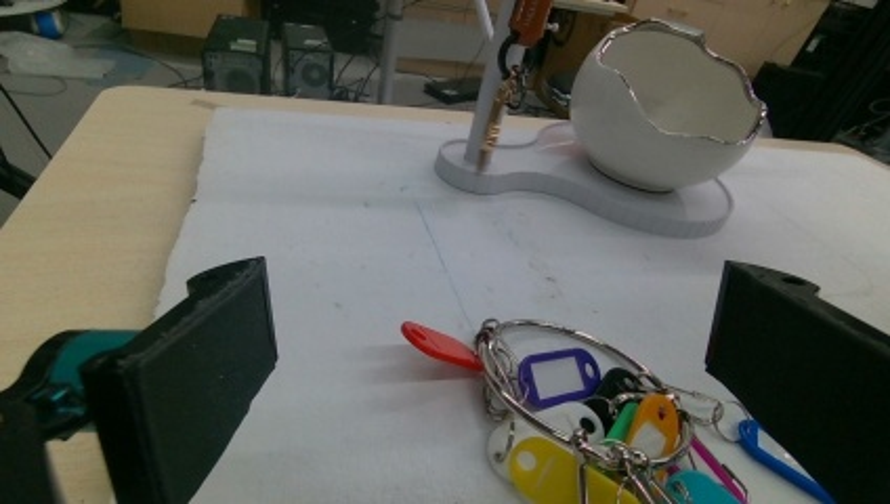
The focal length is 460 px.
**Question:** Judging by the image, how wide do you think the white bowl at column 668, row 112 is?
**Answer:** 12.7 centimetres

